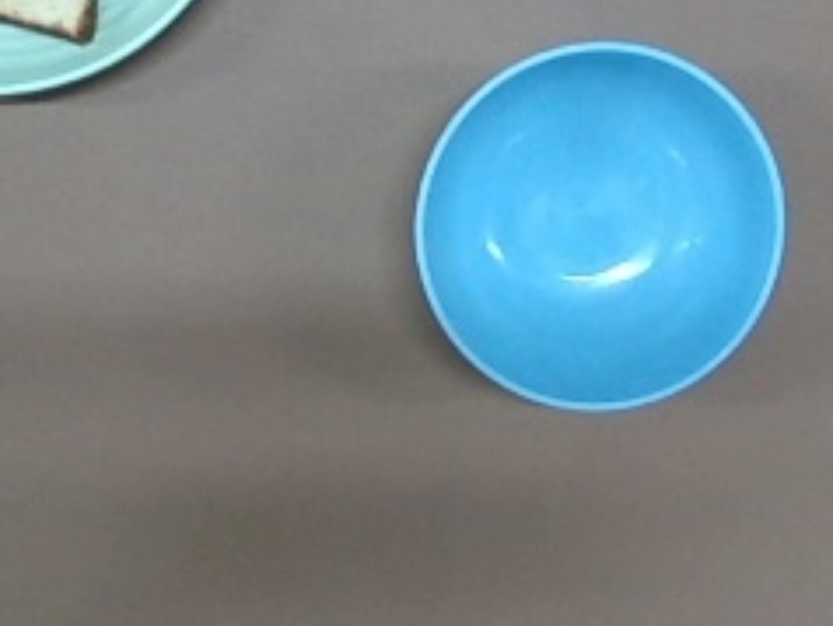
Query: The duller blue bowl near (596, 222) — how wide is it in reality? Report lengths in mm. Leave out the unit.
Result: 136
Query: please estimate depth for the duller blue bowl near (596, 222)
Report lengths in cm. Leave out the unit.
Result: 53.2
